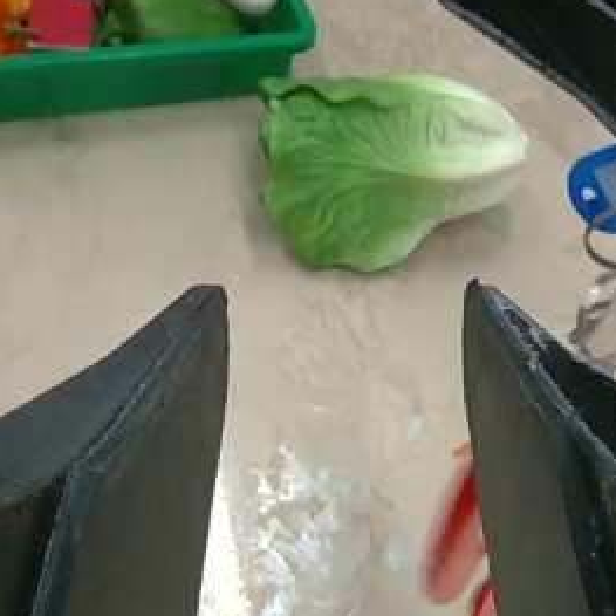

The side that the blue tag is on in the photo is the right.
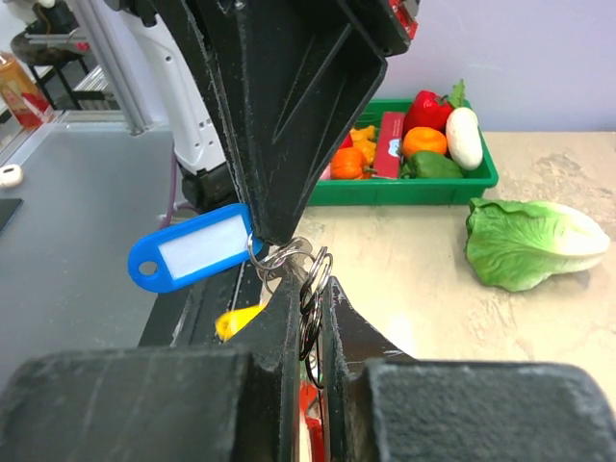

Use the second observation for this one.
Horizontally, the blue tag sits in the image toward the left.
